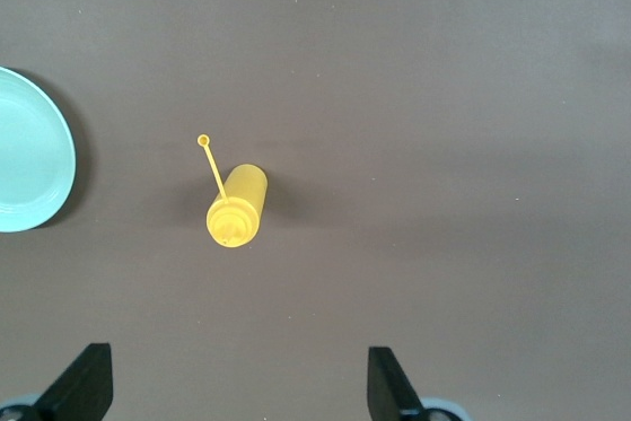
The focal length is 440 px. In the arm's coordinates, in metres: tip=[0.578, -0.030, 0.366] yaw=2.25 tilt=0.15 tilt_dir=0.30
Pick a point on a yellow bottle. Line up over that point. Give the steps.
Yellow bottle: at (236, 207)
Going straight down, the gripper lands at: (277, 168)
Gap right in the picture ≈ -0.031 m
Gap up in the picture ≈ -0.006 m
Picture right, in the arm's axes = (cos(yaw), sin(yaw)) = (cos(2.25), sin(2.25)) = (-0.628, 0.778)
Picture up, in the arm's axes = (-sin(yaw), cos(yaw)) = (-0.778, -0.628)
Move = gap right × picture right + gap up × picture up = -0.031 × (-0.628, 0.778) + (-0.006) × (-0.778, -0.628) = (0.024, -0.020) m
Target = tip + move = (0.578, -0.030) + (0.024, -0.020) = (0.602, -0.050) m
Distance to move = √(0.024² + (-0.020)²) = 0.031 m
Lined up already (within 0.02 m)? 0.031 ≥ 0.02, so no
